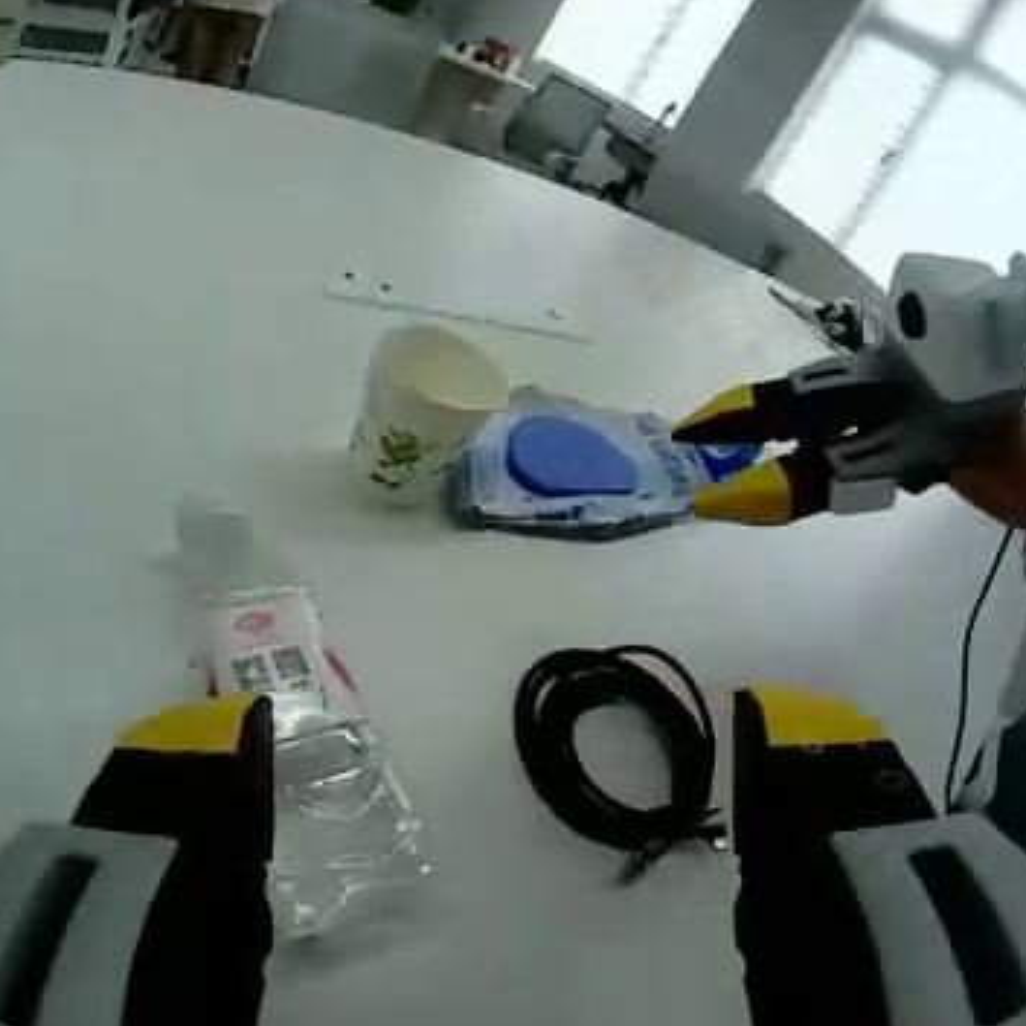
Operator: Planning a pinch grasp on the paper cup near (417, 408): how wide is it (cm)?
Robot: Looks like 5.9cm.
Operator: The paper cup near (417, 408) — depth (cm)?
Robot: 28.5cm.
